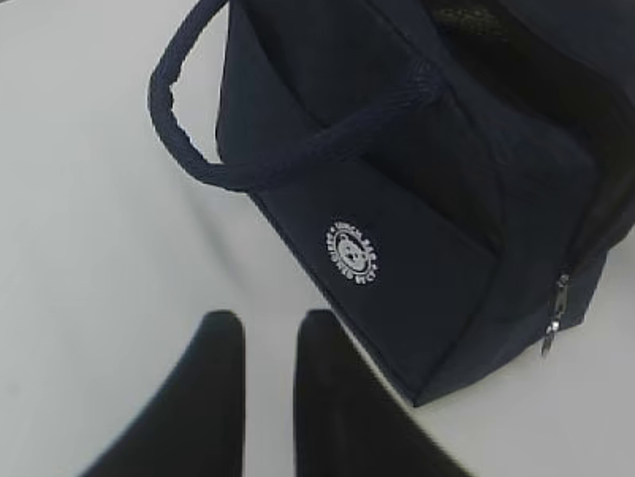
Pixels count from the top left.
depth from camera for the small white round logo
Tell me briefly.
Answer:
Somewhere near 380 mm.
